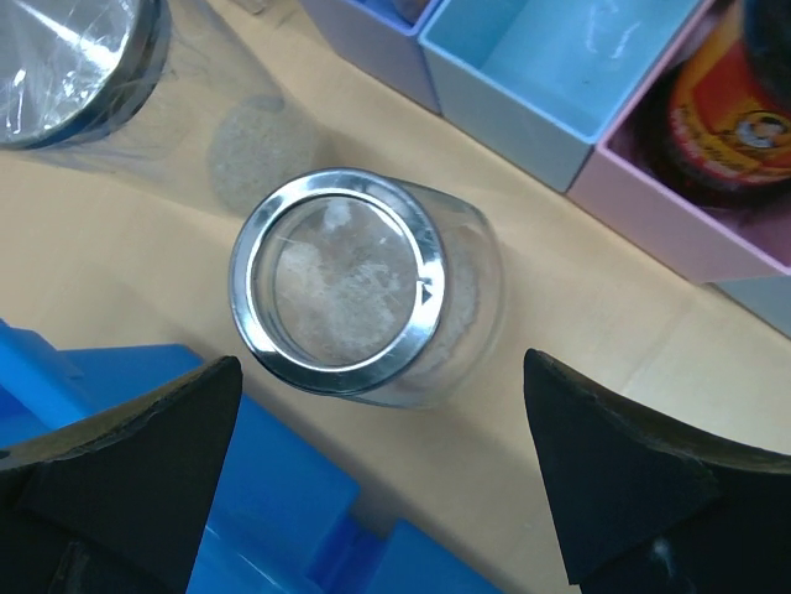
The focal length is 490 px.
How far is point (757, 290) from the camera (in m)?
0.182
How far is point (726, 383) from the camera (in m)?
0.216
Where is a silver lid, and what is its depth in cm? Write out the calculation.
Position in the image: (339, 262)
Edge pixels: (338, 170), (338, 395)
Size in the image = 395 - 170 = 225 px
Real size: about 6.7 cm
Distance = focal length * real size / size in the image = 490 * 6.7 / 225 = 14.6 cm
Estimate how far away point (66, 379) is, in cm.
16.1
